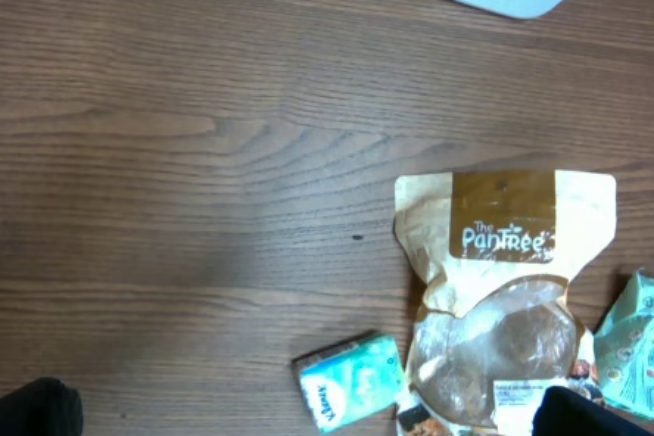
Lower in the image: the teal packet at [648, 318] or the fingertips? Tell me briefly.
In the image, the fingertips appear lower than the teal packet at [648, 318].
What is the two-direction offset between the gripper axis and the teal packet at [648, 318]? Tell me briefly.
The gripper should go 287 mm right and 161 mm down.
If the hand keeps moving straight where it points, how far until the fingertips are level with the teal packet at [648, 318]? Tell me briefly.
Around 255 mm forward.
